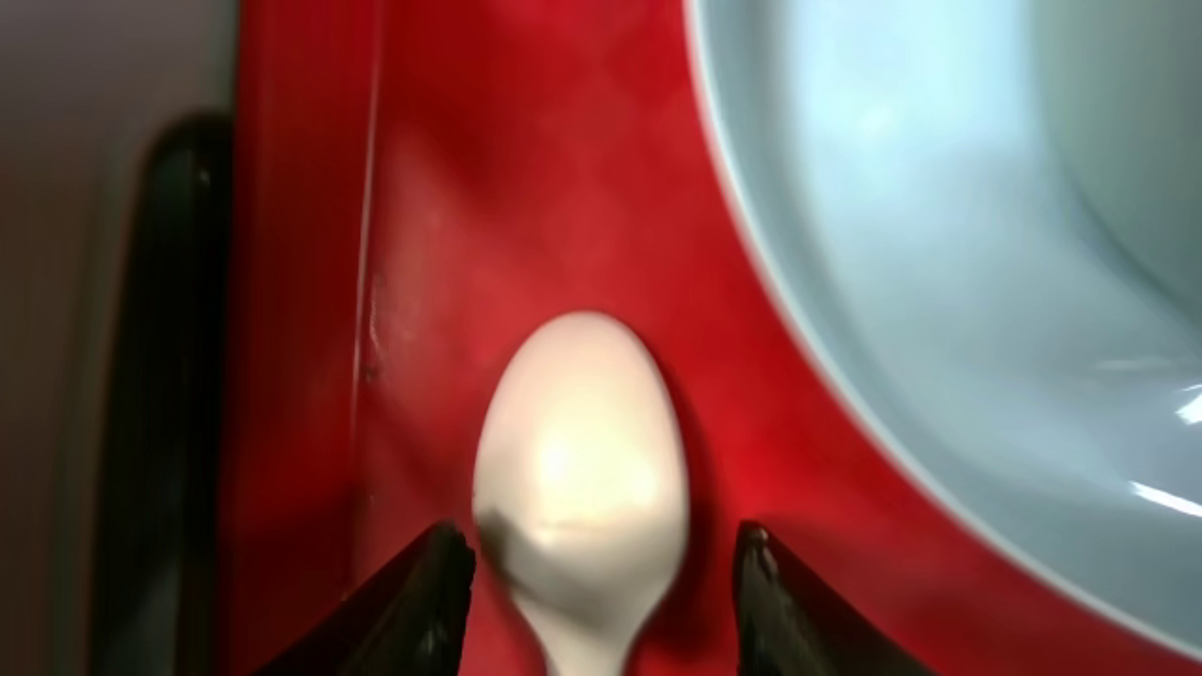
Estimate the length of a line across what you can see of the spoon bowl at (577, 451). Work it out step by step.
Real span: about 3.5 cm
Edge pixels: (474, 493), (688, 493)
Span in pixels = 688 - 474 = 214 px
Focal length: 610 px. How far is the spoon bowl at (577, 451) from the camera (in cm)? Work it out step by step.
Depth = focal length * real span / span in pixels = 610 * 3.5 / 214 = 10.0 cm
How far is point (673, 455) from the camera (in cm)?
9.5
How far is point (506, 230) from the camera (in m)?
0.10
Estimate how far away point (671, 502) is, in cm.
9.3
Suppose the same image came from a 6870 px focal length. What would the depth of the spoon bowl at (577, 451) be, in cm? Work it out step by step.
Depth = focal length * real span / span in pixels = 6870 * 3.5 / 214 = 112.4 cm
